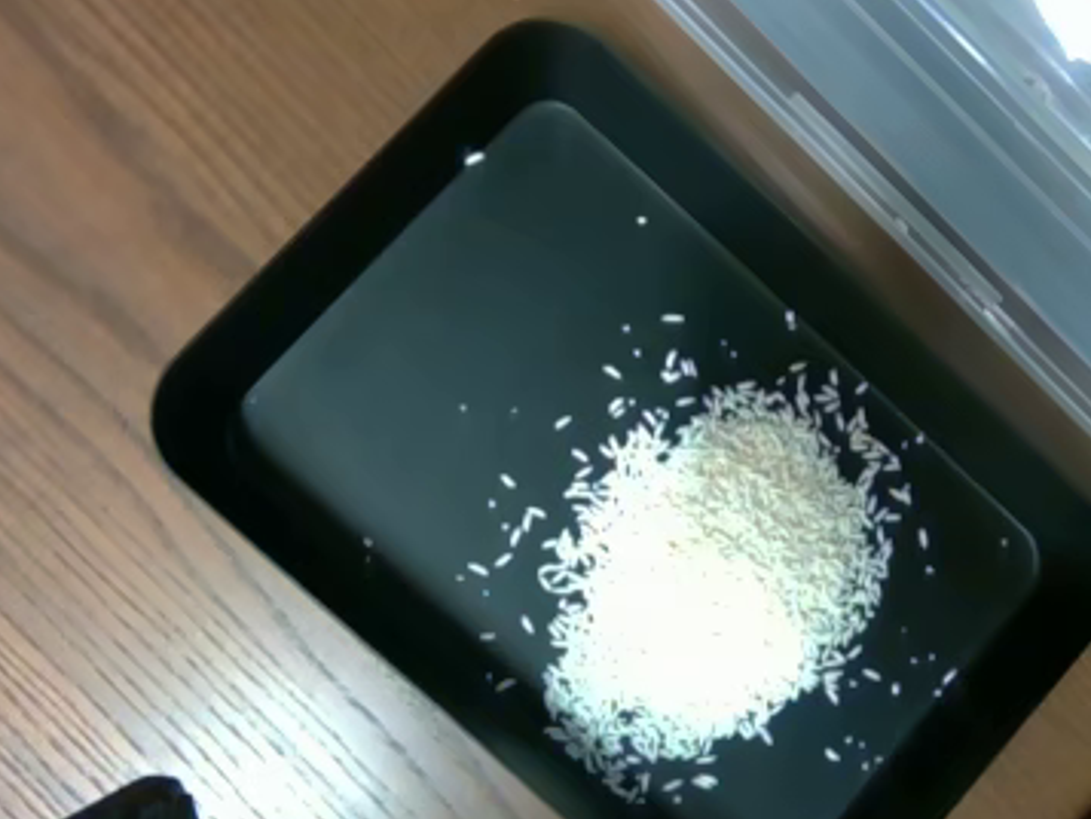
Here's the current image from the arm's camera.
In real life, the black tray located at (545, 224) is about 0.294 m long.
